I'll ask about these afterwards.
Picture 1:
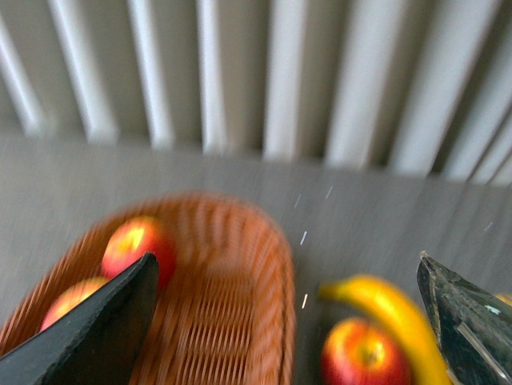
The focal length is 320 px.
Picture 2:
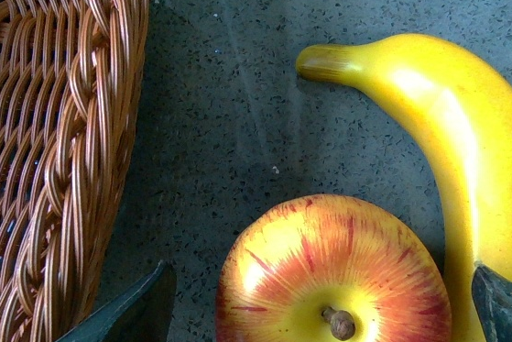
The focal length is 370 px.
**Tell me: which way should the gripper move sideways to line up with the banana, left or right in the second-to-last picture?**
Right

